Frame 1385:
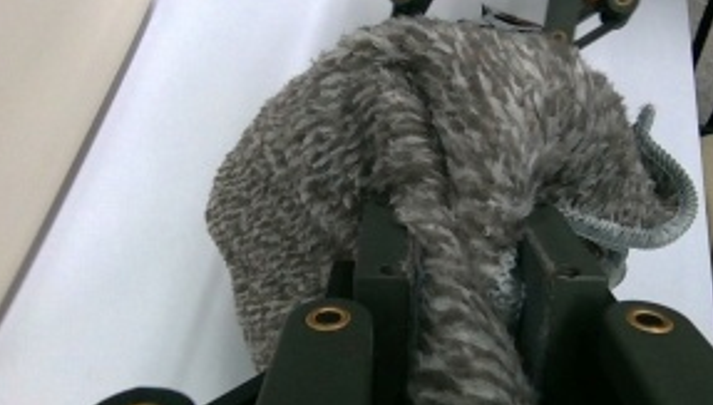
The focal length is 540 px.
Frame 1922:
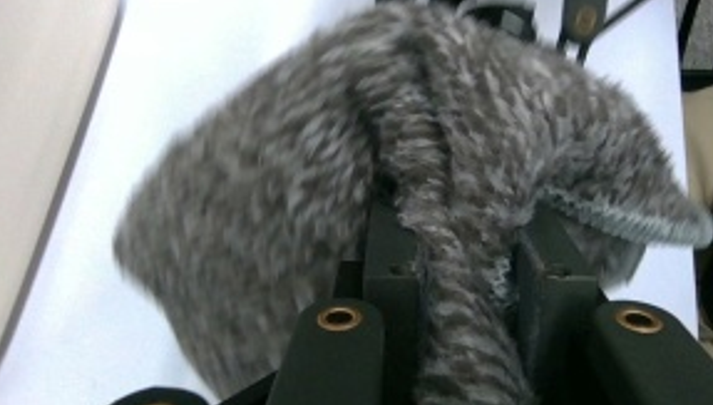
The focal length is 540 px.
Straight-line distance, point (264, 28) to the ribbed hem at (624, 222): 26 cm.
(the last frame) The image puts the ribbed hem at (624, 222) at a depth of 9 cm.
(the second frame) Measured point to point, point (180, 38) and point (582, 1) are 24 cm apart.
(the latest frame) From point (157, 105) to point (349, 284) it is 25 cm.
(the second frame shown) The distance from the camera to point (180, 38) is 31 cm.
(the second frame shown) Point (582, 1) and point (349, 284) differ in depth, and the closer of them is point (349, 284).
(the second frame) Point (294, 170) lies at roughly 9 cm from the camera.
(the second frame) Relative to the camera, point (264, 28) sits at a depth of 31 cm.
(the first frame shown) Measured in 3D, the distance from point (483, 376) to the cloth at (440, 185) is 3 cm.
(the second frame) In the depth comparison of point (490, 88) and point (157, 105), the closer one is point (490, 88).
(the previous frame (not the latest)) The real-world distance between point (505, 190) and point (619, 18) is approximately 11 cm.
